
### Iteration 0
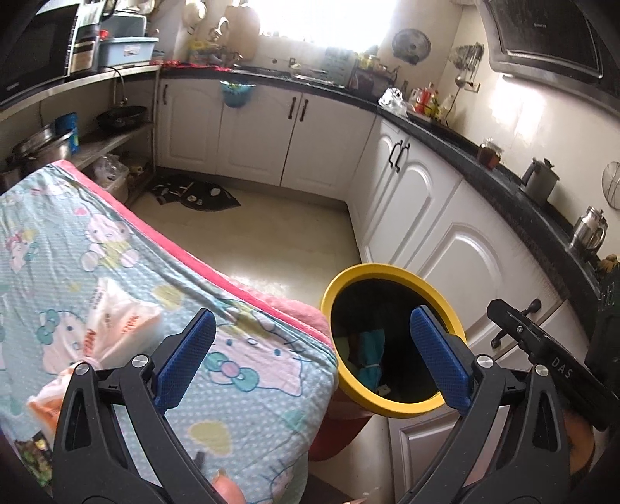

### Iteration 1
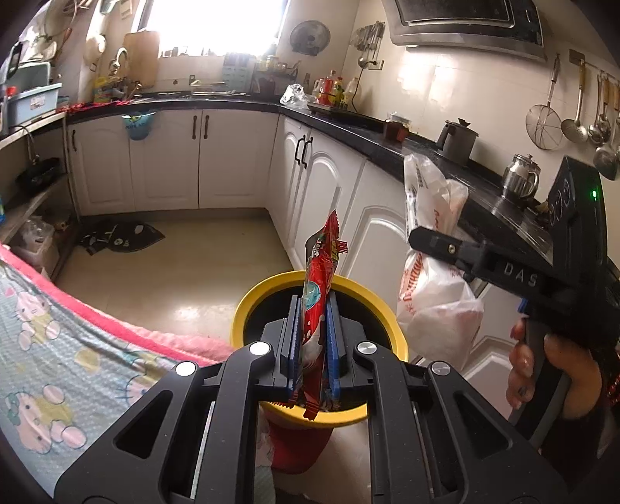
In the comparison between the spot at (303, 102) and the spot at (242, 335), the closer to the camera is the spot at (242, 335).
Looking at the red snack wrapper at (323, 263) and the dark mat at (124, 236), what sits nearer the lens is the red snack wrapper.
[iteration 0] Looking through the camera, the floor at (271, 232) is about 1.23 metres away.
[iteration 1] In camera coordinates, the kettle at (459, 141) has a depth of 0.67 metres.
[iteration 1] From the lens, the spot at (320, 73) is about 1.44 metres away.
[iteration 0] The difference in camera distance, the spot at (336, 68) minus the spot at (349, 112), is 0.24 metres.
